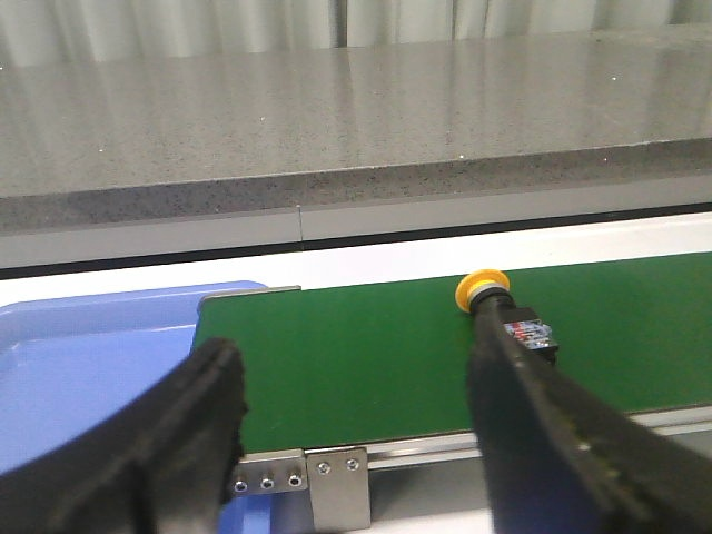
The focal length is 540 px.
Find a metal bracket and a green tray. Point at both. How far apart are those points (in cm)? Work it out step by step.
Metal bracket: pixel (337, 472), depth ≈ 30.5 cm
Green tray: pixel (357, 364), depth ≈ 35.5 cm
Difference in the image plane ≈ 5.0 cm
Depth difference = 35.5 - 30.5 = 5.0 cm
Total distance = sqrt(difference in the image plane^2 + depth difference^2) = sqrt(5.0^2 + 5.0^2) = 7.1 cm
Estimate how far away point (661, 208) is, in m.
0.629
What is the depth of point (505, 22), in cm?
109.7
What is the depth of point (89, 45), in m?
1.056
